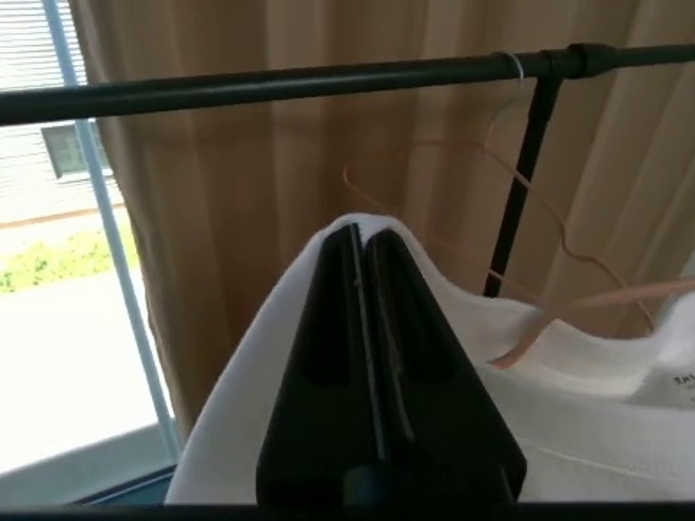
Question: Would pixel <246, 55> be farther from the viewpoint than pixel <607, 110>? True or false?
Answer: false

Question: How far off is pixel <689, 84> from whoever took this picture?
Answer: 69.0 centimetres.

Question: Which is closer: pixel <646, 93>, pixel <660, 245>?
Answer: Pixel <646, 93>.

Question: Need the farther of pixel <660, 34> and pixel <569, 200> from the camera.
Answer: It's pixel <569, 200>.

